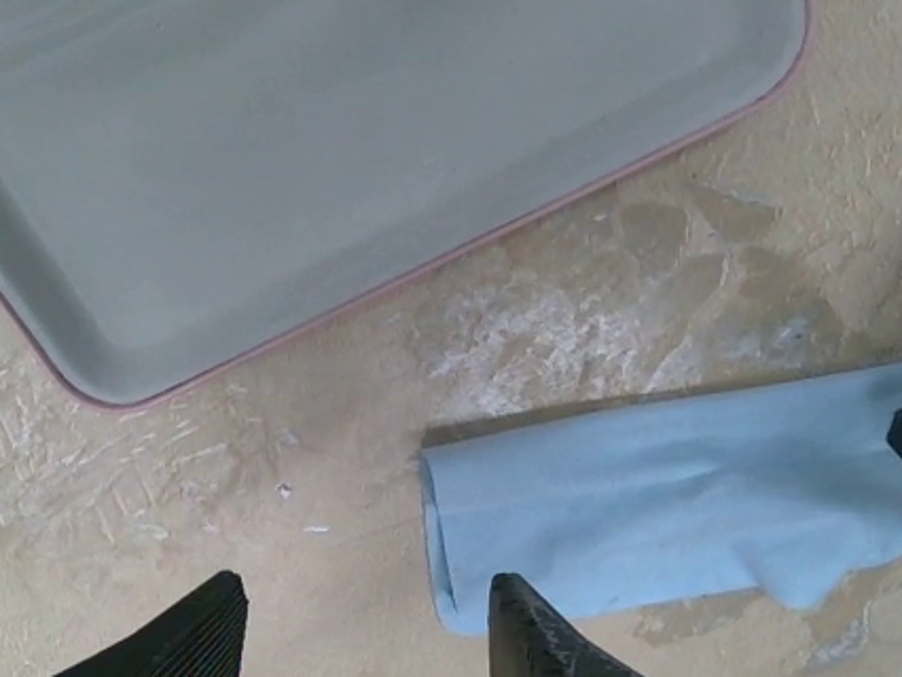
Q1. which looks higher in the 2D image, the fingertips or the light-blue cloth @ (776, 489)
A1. the light-blue cloth @ (776, 489)

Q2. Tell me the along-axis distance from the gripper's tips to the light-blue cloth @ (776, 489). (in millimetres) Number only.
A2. 54

